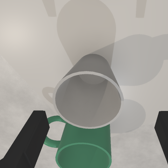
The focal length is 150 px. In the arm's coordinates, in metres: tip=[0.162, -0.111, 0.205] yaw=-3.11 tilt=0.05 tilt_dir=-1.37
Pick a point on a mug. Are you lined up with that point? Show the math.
Mug: at (82, 151)
Where the gripper would land: (102, 68)
Gap right in the image ≈ -0.037 m
Gap up in the image ≈ -0.146 m
Image right, in the arm's axes = (cos(yaw), sin(yaw)) = (cos(-3.11), sin(-3.11)) = (-1.000, -0.032)
Image up, in the arm's axes = (-sin(yaw), cos(yaw)) = (0.032, -1.000)
Move = gap right × image right + gap up × image up = -0.037 × (-1.000, -0.032) + (-0.146) × (0.032, -1.000) = (0.032, 0.147) m
Target = tip + move = (0.162, -0.111) + (0.032, 0.147) = (0.194, 0.036) m
Length of the move = √(0.032² + 0.147²) = 0.150 m
Lined up (within 0.02 m)? 0.150 ≥ 0.02, so no
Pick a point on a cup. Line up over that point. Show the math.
Cup: at (89, 94)
Where the gripper would land: (102, 68)
Gap right in the image ≈ -0.021 m
Gap up in the image ≈ -0.032 m
Image right, in the arm's axes = (cos(yaw), sin(yaw)) = (cos(-3.11), sin(-3.11)) = (-1.000, -0.032)
Image up, in the arm's axes = (-sin(yaw), cos(yaw)) = (0.032, -1.000)
Move = gap right × image right + gap up × image up = -0.021 × (-1.000, -0.032) + (-0.032) × (0.032, -1.000) = (0.020, 0.033) m
Target = tip + move = (0.162, -0.111) + (0.020, 0.033) = (0.182, -0.078) m
Length of the move = √(0.020² + 0.033²) = 0.039 m
Lined up already (within 0.02 m)? 0.039 ≥ 0.02, so no
